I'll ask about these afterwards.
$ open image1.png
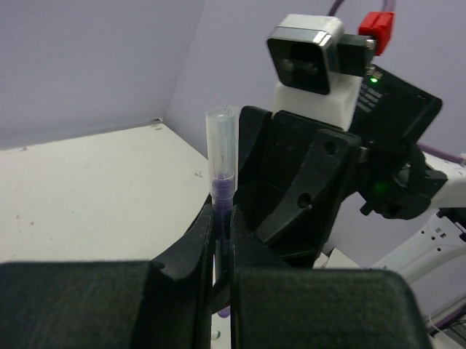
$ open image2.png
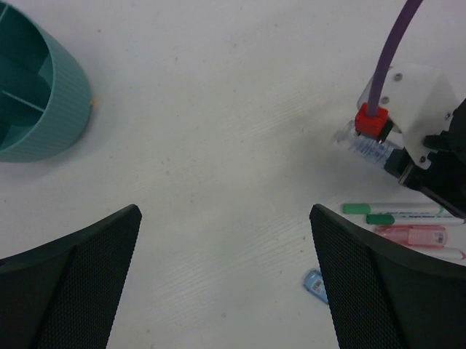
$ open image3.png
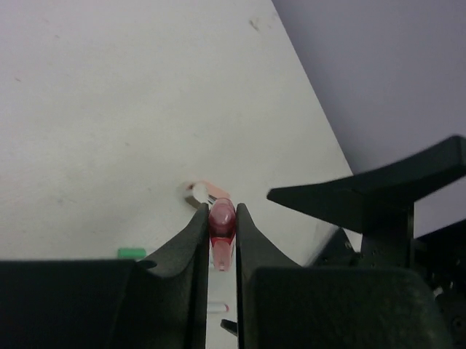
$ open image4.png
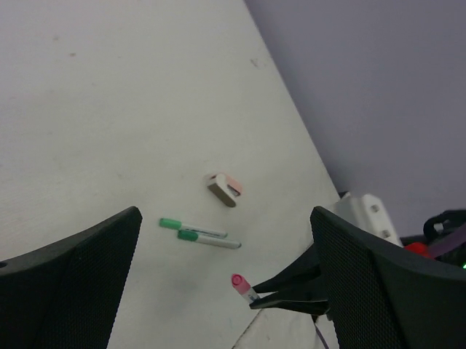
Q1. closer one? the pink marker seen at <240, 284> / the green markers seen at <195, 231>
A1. pink marker

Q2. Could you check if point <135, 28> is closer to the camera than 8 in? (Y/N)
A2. N

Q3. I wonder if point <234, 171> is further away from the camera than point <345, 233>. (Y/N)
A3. Y

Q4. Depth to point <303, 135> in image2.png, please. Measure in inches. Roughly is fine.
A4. 14

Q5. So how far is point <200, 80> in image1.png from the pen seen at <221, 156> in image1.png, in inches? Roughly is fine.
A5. 35

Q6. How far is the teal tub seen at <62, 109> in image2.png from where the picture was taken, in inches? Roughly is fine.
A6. 11

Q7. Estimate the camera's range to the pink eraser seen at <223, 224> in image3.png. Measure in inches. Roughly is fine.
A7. 5

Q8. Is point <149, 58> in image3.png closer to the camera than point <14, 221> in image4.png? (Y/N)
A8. N

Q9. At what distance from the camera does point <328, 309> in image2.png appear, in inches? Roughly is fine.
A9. 14

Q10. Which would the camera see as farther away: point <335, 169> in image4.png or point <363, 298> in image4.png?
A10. point <335, 169> in image4.png

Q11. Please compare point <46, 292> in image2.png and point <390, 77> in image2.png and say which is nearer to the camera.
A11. point <46, 292> in image2.png

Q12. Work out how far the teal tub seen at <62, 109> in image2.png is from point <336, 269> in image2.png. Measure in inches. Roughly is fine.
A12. 11

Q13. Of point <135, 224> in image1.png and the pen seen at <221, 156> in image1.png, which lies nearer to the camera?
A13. pen seen at <221, 156> in image1.png

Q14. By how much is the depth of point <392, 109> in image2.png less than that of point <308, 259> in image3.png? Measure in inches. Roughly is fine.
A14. 13

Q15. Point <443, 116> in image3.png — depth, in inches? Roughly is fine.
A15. 22

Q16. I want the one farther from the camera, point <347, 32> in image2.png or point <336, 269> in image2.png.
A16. point <347, 32> in image2.png

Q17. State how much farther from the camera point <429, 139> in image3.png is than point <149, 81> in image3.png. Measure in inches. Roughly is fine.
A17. 8

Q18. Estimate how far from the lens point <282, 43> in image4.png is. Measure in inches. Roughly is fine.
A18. 32

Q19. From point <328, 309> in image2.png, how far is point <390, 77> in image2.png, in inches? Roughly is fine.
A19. 11

